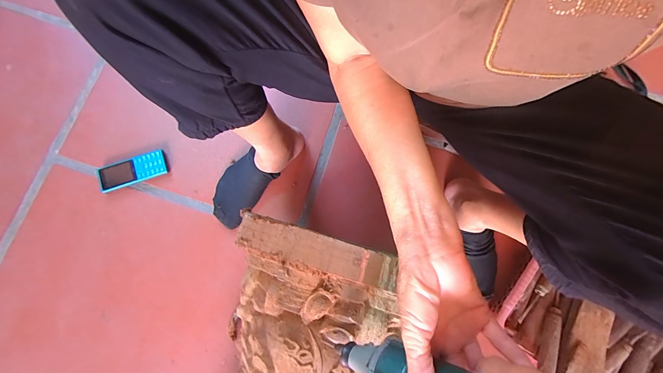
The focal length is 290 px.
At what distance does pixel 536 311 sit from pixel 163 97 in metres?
0.627

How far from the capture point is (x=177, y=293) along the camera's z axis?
0.545 m

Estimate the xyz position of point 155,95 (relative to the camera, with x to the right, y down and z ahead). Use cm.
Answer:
(-16.5, -8.6, 27.3)

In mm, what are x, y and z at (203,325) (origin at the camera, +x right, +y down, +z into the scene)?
(-234, 254, 534)

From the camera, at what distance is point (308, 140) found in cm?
60.2

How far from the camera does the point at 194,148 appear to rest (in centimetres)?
59.1

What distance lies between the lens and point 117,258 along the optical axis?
1.811ft

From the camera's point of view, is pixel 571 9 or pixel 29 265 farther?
pixel 29 265

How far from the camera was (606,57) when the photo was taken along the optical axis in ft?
0.548

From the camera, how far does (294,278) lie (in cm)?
35.0

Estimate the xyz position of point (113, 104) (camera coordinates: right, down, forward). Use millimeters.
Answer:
(-432, -163, 577)

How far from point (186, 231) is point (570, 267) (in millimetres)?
589

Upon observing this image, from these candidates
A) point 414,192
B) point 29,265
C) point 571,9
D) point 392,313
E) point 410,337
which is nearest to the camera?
point 571,9

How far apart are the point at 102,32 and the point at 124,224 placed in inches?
18.70

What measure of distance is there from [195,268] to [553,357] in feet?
2.026

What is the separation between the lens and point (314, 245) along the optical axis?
348mm

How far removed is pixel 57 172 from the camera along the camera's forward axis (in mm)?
578

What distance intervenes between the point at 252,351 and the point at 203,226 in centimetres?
28.5

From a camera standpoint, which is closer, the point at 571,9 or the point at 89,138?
the point at 571,9

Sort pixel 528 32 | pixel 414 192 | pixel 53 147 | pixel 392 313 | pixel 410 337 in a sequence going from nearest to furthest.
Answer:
pixel 528 32, pixel 410 337, pixel 414 192, pixel 392 313, pixel 53 147

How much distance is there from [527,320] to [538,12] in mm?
510

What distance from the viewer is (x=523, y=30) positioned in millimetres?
180

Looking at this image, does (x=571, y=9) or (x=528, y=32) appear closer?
(x=571, y=9)
